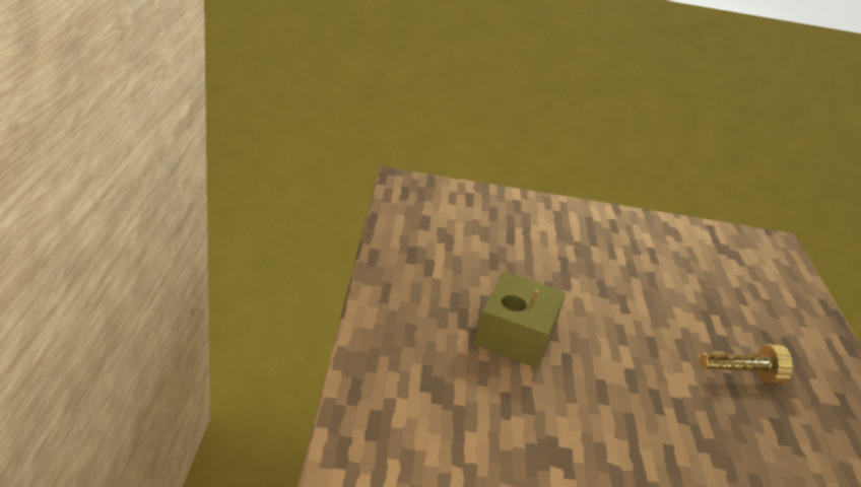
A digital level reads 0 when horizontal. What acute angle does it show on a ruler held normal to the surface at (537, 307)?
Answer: 90 degrees.
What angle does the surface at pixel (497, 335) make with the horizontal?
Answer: 90 degrees.
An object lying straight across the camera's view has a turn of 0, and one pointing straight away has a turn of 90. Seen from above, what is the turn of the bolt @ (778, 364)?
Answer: 5 degrees.
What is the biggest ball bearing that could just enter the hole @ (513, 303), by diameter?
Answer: 3 centimeters.
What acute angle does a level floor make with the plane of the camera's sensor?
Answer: 56 degrees.
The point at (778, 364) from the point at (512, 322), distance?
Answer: 33 centimeters.
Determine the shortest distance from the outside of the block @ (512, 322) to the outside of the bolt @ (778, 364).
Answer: 18 centimeters.
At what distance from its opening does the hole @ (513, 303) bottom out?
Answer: 2 centimeters.
